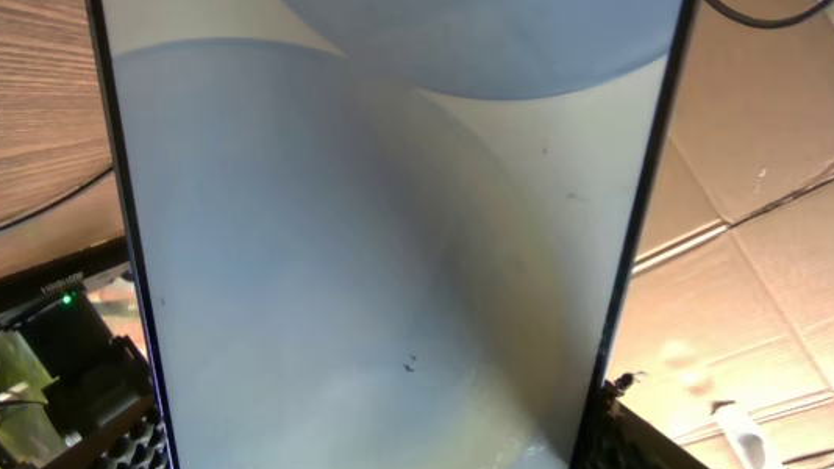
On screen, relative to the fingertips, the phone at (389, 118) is higher.
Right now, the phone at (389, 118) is 2 inches from the gripper tips.
